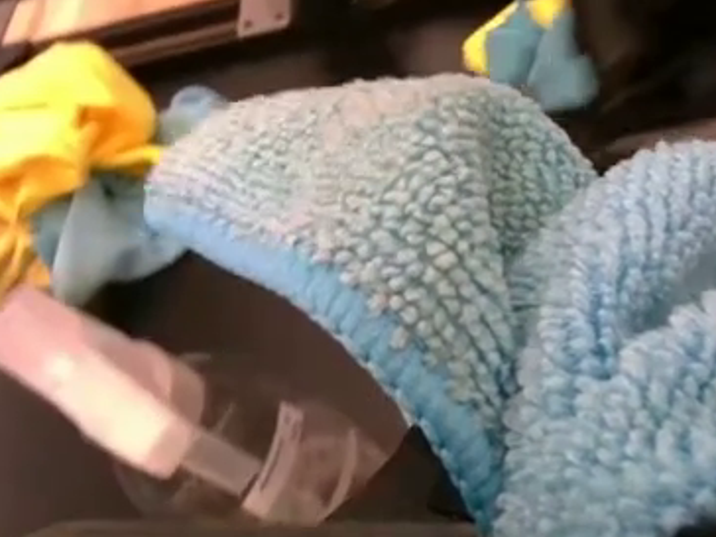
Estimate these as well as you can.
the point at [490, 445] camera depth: 7 centimeters
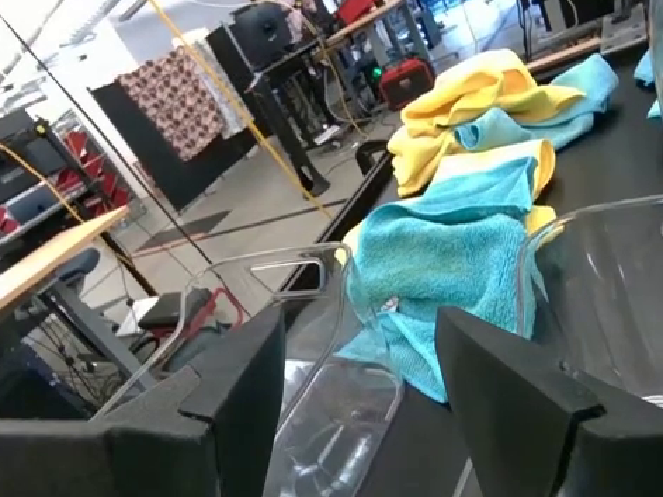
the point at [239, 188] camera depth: 514 centimeters
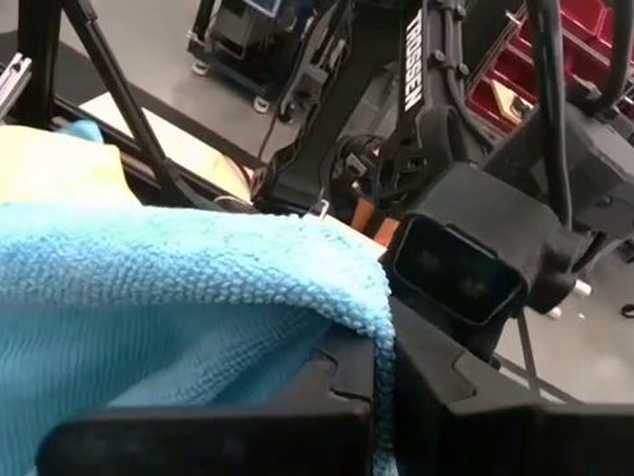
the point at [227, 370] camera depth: 9 centimeters
